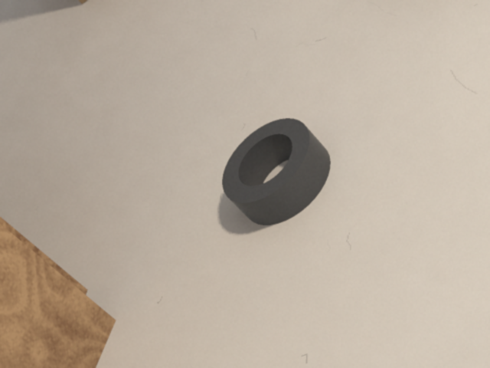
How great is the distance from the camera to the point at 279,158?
61.3 centimetres

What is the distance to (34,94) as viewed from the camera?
2.733 ft

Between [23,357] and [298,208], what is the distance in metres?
0.148

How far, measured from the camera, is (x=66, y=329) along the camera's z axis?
592 mm

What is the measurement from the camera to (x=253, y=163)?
23.97 inches

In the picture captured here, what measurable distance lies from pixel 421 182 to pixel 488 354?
0.347 ft

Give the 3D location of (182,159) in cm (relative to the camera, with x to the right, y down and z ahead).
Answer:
(-3.5, -1.4, 67.2)

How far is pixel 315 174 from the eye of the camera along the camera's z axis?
0.579m

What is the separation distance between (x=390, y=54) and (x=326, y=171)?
0.076 m

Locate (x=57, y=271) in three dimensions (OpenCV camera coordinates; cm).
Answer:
(-9.2, 4.3, 59.1)

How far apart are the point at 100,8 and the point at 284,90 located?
0.810 ft

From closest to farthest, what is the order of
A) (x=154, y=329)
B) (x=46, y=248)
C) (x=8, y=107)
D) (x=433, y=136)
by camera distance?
1. (x=433, y=136)
2. (x=154, y=329)
3. (x=46, y=248)
4. (x=8, y=107)

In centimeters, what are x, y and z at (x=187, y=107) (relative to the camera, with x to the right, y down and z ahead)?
(-3.3, -4.4, 70.2)

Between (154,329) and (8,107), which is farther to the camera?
(8,107)

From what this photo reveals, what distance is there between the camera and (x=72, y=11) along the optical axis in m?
0.880

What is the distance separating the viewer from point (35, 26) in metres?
0.902

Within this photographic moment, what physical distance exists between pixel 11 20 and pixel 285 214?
43.1 cm

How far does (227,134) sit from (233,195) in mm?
79

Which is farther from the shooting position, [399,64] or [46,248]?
[46,248]

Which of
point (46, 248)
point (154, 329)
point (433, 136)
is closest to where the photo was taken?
point (433, 136)

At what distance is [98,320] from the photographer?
0.608m

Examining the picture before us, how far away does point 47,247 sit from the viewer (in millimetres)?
701
